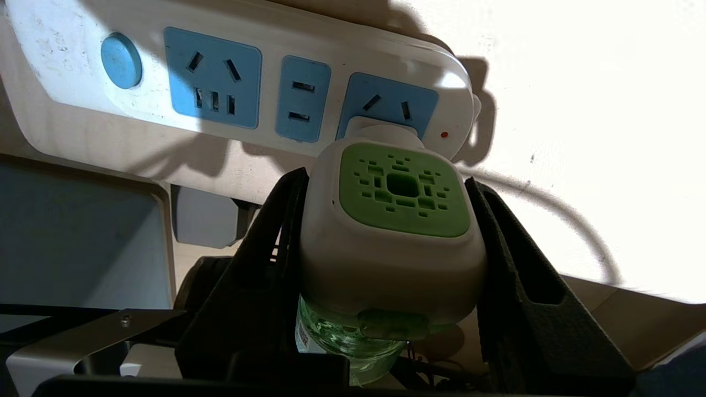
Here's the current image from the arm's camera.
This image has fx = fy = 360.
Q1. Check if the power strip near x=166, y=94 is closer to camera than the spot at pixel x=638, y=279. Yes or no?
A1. Yes

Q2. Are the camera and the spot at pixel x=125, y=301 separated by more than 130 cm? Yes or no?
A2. No

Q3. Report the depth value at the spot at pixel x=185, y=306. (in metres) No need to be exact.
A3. It's about 0.39 m away.

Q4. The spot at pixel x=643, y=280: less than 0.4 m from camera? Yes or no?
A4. Yes

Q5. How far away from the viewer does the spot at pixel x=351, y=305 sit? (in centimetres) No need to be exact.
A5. Close to 8 cm.

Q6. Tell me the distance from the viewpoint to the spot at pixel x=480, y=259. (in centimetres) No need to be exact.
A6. About 8 cm from the camera.

